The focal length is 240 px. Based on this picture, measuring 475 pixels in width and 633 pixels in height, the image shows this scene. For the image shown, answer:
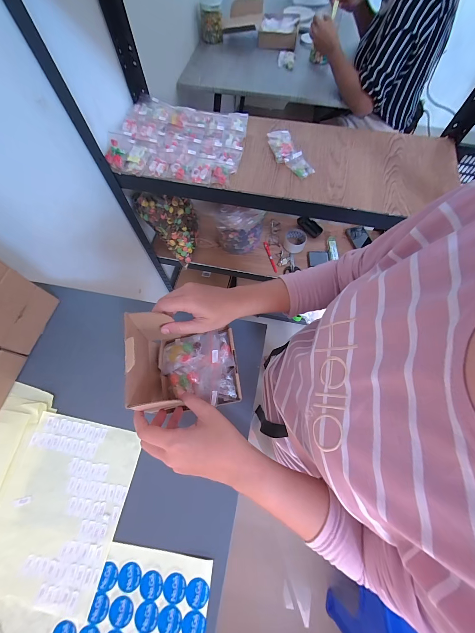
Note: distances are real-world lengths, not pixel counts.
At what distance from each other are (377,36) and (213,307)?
1292mm

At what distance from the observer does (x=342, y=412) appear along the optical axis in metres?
0.237

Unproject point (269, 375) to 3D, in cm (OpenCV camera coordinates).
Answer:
(6.0, 11.0, 45.7)

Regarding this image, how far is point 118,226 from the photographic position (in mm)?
785

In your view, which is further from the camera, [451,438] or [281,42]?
[281,42]

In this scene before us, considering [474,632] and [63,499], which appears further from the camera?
[63,499]

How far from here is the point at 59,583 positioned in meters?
0.313

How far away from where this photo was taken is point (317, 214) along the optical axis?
2.084 feet

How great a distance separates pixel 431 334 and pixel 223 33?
4.787 ft

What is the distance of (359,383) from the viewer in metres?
0.231

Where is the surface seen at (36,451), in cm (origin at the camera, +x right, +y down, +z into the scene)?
(-30.1, 20.2, 36.7)

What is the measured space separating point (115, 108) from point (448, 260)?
0.845 m

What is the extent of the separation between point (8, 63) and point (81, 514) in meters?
0.738

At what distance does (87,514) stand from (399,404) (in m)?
0.422

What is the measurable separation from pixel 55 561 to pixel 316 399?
0.403 metres

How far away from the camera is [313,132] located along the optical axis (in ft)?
2.270

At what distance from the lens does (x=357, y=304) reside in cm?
26.0

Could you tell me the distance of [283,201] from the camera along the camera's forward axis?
62.8 centimetres

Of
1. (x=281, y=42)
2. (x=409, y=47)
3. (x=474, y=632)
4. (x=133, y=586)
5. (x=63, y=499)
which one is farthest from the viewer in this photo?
(x=281, y=42)

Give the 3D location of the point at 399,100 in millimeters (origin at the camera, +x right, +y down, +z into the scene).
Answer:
(681, -909, 1029)

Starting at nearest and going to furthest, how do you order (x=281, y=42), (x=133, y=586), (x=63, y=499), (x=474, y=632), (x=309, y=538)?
(x=474, y=632) < (x=309, y=538) < (x=133, y=586) < (x=63, y=499) < (x=281, y=42)

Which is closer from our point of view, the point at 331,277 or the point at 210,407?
the point at 210,407

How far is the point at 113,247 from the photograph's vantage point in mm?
816
